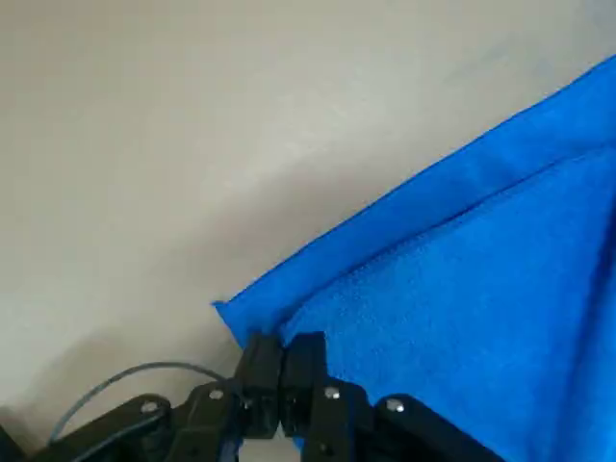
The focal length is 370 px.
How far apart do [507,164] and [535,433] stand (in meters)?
0.161

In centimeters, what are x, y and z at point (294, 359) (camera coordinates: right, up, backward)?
(-0.6, -4.2, -12.5)

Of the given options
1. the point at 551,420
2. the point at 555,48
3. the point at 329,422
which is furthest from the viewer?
the point at 551,420

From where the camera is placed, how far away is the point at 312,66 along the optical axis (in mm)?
204

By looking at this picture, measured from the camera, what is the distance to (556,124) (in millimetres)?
199

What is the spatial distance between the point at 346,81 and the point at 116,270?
0.177 m

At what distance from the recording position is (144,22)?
0.673 ft

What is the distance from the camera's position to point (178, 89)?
0.210 metres

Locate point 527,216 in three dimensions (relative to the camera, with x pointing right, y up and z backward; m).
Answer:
(0.118, 0.010, -0.201)

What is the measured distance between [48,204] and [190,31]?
0.437 ft

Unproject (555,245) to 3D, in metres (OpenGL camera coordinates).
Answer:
(0.136, -0.006, -0.205)

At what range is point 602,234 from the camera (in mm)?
204

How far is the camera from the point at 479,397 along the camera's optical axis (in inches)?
8.55

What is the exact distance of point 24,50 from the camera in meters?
0.210

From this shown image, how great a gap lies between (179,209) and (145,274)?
4.6cm

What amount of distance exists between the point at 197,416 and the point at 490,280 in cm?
17.4

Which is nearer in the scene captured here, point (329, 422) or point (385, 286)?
point (329, 422)

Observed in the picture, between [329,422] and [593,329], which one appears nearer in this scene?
[329,422]

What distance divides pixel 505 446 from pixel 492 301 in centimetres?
9.0

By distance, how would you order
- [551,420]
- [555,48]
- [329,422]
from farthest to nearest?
[551,420]
[555,48]
[329,422]

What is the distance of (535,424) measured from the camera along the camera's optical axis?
22.1 cm

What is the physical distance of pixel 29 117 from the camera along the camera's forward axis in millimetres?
216
